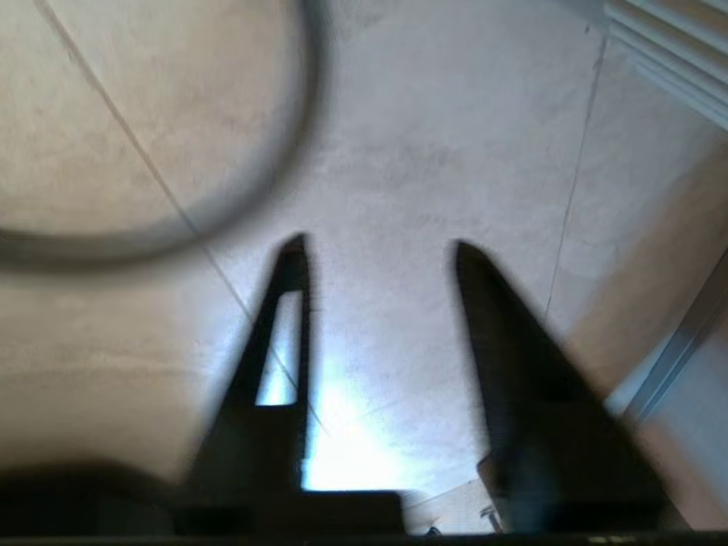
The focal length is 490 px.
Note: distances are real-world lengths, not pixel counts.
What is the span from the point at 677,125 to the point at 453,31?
0.274 meters

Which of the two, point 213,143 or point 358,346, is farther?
point 358,346

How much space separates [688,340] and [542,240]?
0.425 m

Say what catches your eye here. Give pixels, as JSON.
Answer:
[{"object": "ring", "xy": [89, 254]}]

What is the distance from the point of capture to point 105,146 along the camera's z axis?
0.265 meters

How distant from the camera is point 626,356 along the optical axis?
2.538ft

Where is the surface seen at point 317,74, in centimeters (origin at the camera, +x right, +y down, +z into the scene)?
(-2.8, -11.7, 28.3)

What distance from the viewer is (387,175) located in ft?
1.197

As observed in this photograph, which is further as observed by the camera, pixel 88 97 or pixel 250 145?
pixel 250 145

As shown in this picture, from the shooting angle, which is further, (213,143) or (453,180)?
(453,180)

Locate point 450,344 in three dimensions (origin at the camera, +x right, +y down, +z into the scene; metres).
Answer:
(0.099, 0.084, 0.564)

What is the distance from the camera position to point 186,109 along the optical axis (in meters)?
0.268

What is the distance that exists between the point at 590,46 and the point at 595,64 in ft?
0.062

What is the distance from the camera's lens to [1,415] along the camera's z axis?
39.5 centimetres

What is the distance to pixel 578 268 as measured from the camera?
546mm

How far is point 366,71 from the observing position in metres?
0.295

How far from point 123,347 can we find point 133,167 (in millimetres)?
174

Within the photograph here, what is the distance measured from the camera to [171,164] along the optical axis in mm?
289
